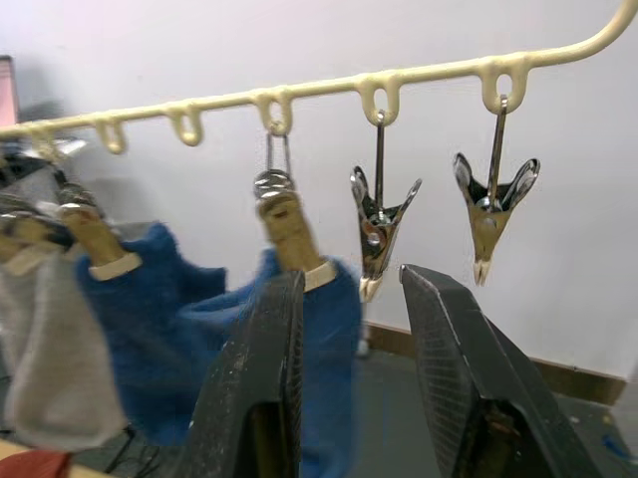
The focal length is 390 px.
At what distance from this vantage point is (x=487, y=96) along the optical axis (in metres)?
0.19

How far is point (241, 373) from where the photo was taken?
64mm

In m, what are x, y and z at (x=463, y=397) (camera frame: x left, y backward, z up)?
(-0.024, -0.064, -0.027)

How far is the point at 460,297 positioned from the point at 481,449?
2.7cm

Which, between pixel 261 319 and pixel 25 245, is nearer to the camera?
pixel 261 319

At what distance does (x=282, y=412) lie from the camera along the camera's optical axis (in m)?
0.06

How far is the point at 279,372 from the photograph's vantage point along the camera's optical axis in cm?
6.4

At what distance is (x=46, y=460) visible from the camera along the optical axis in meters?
0.31

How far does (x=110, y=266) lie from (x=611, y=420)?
1.15 meters

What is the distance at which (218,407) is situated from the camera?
0.199ft

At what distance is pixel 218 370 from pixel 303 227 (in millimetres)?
117

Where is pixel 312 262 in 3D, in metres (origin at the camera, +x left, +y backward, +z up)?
(0.003, -0.181, -0.012)

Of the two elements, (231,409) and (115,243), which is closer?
(231,409)

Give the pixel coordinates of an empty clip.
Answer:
[378, 231]

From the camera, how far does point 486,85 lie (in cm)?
18.2

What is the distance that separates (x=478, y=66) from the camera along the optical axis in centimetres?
17.6

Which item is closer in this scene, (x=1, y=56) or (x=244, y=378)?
(x=244, y=378)

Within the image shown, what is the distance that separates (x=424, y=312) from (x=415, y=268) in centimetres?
1.7
